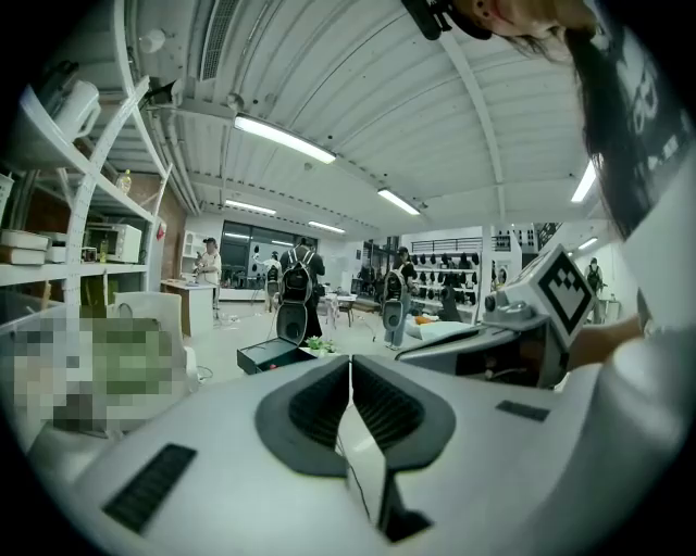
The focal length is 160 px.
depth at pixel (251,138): 5 ft.
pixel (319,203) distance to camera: 13 ft.
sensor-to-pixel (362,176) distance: 8 ft.
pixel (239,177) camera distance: 9 ft.
